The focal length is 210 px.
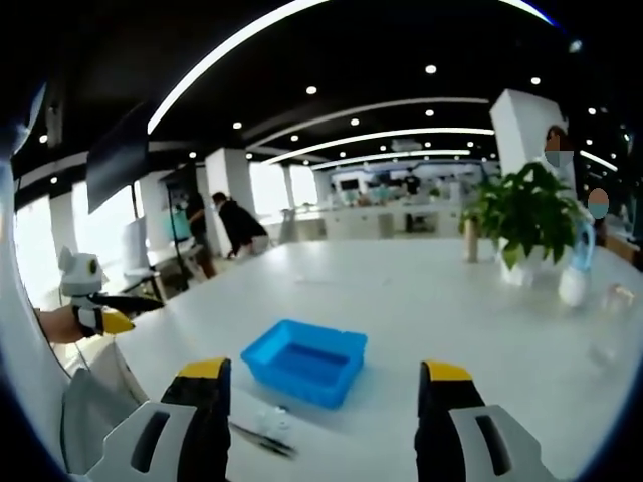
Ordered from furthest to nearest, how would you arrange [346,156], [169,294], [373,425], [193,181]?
[346,156], [169,294], [193,181], [373,425]

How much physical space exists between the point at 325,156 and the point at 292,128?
147.3cm

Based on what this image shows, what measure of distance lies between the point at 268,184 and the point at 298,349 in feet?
16.171

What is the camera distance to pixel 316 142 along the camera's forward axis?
14.908ft

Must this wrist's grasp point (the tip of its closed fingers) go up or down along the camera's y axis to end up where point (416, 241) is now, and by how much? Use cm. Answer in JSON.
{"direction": "up", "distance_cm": 14.3}

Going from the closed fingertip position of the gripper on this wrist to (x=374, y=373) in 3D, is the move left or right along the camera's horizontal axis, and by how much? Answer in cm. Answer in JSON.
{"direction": "right", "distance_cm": 7.5}

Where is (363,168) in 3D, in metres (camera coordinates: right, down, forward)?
(0.974, -2.198, 4.862)

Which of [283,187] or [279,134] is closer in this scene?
[279,134]

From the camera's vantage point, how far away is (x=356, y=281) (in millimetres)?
651

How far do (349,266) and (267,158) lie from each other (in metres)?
4.719

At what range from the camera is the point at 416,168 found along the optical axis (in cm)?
457.2

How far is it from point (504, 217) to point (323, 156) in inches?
198.72

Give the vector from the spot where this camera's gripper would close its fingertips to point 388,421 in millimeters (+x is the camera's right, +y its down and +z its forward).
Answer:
(78, 146, 76)

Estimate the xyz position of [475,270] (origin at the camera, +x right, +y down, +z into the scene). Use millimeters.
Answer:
(503, 44, 574)

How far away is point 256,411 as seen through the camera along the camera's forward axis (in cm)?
23.7

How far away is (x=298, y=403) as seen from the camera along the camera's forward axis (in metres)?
0.252

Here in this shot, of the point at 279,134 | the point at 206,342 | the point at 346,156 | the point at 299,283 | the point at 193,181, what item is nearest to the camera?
the point at 206,342

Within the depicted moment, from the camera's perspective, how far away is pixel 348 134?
13.834ft

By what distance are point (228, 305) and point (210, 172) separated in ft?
13.832

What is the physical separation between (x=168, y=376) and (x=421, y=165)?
222.14 inches

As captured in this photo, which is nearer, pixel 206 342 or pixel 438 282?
pixel 206 342

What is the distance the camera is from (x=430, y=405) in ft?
0.207

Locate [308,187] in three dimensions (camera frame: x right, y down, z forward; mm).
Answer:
(-350, -1670, 4876)

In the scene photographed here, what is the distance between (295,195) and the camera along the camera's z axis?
15.601 feet

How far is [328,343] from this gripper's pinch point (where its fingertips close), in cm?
23.7

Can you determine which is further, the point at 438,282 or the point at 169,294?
the point at 169,294

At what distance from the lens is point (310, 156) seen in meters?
4.712
